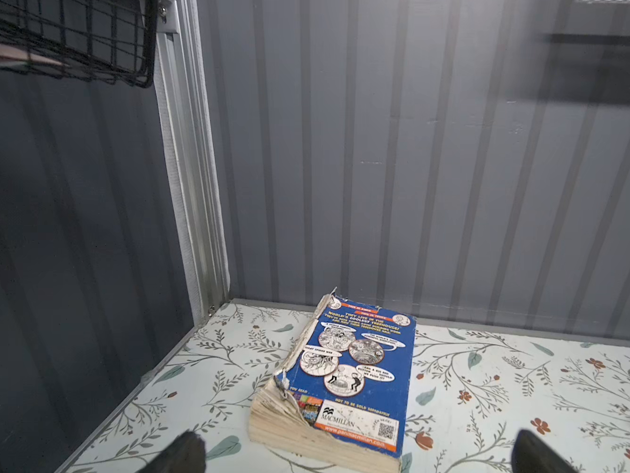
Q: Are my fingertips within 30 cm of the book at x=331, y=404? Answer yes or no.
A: Yes.
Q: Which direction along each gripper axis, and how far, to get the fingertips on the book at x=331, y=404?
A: 2.0 cm left, 13.9 cm down, 13.4 cm forward.
